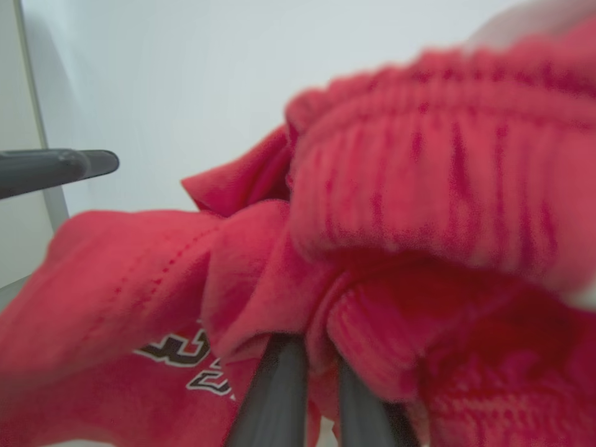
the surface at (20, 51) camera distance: 68 centimetres
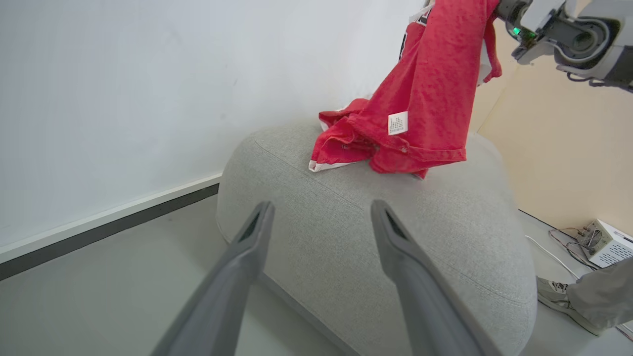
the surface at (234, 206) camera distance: 44 centimetres
